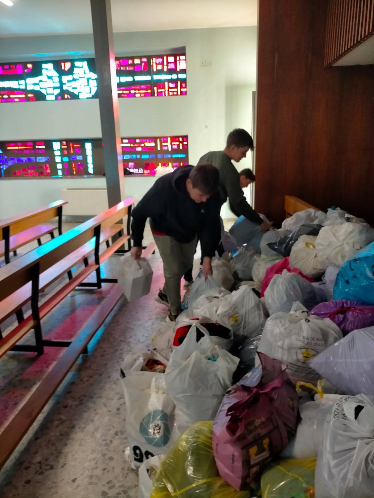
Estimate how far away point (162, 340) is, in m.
1.837
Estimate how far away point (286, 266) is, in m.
2.137
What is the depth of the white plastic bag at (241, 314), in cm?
170.4
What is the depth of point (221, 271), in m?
2.590
